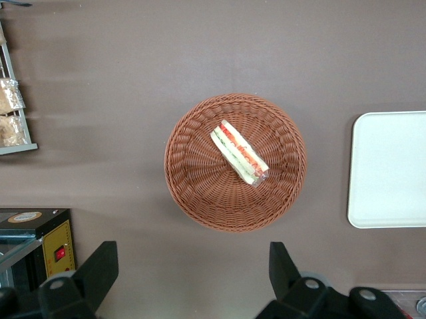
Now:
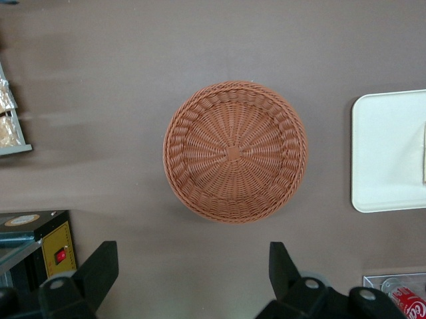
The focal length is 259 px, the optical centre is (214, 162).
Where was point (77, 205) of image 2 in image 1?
[78, 205]
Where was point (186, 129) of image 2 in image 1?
[188, 137]
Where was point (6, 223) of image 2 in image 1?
[9, 219]
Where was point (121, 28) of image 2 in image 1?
[130, 34]
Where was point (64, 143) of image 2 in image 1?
[68, 143]
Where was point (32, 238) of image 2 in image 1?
[33, 236]
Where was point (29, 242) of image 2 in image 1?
[31, 240]
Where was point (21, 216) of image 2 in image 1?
[24, 213]
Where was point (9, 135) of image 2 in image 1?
[16, 134]
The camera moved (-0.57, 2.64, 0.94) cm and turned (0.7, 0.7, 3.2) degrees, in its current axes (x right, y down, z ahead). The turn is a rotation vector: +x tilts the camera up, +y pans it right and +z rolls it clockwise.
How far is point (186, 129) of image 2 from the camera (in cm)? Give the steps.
In image 1: (188, 137)
Lens distortion: small
Without the rotation = (188, 137) rotated by (-0.7, -0.7, -3.2) degrees = (184, 142)
Shift in y = 142 - 129 = 13 px
Pixels from centre = 142 - 162 = -20 px
Depth = (focal length * move down - pixels from centre * move ahead) / shift = (259 * 2.64 - (-20) * 0.94) / 13 = (683.76 - (-18.8)) / 13 = 702.56 / 13 = 54.0 cm
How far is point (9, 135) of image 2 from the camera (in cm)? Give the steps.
In image 1: (16, 134)
Lens distortion: small
Without the rotation = (16, 134) rotated by (-0.7, -0.7, -3.2) degrees = (10, 148)
Shift in y = 148 - 135 = 13 px
Pixels from centre = 148 - 162 = -14 px
Depth = (focal length * move down - pixels from centre * move ahead) / shift = (259 * 2.64 - (-14) * 0.94) / 13 = (683.76 - (-13.16)) / 13 = 696.92 / 13 = 53.6 cm
